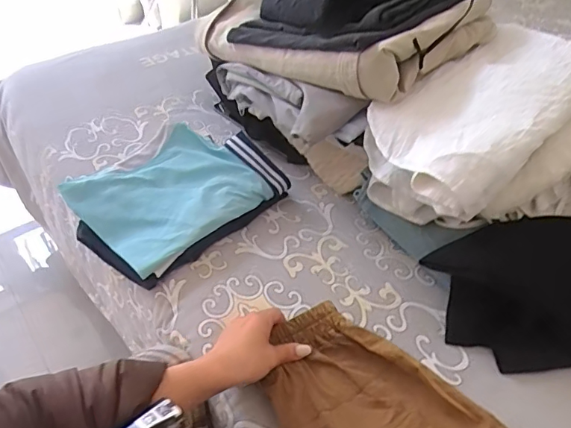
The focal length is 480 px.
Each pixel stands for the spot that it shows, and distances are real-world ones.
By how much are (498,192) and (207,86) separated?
27.95 inches

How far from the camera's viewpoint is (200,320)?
0.634 metres

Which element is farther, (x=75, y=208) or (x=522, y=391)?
(x=75, y=208)

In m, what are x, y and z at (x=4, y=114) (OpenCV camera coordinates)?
(-0.668, -0.237, 1.120)

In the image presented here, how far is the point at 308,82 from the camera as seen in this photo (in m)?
0.742

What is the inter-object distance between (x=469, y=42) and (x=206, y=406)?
631mm

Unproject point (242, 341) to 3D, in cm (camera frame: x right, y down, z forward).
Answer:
(-4.8, 14.0, 52.8)

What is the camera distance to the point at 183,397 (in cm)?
47.8

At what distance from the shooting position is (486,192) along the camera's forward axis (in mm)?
568

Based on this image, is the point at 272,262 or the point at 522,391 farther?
the point at 272,262

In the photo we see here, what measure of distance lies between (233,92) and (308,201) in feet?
0.818

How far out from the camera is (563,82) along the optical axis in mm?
631

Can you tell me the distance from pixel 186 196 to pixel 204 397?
1.152ft

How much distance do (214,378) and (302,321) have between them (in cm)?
14.4

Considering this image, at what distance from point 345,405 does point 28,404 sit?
12.72 inches

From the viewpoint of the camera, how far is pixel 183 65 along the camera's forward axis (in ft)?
3.788

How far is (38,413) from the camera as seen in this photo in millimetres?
387

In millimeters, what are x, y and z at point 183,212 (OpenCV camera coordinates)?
(-157, -3, 738)

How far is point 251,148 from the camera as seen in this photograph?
0.803 meters

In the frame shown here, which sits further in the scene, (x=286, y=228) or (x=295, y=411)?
(x=286, y=228)

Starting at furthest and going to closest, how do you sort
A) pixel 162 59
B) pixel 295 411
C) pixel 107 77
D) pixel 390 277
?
pixel 162 59 > pixel 107 77 > pixel 390 277 > pixel 295 411

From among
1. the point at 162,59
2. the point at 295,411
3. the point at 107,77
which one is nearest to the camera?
the point at 295,411

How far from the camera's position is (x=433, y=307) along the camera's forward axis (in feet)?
2.194
